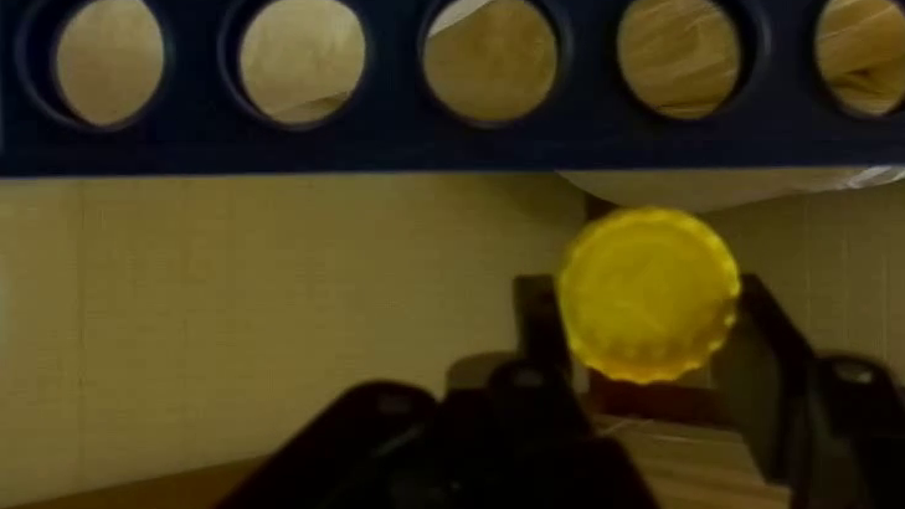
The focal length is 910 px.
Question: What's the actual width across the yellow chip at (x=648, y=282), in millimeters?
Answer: 31 mm, roughly.

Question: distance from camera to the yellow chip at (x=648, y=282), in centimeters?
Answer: It's roughly 16.1 cm from the lens.

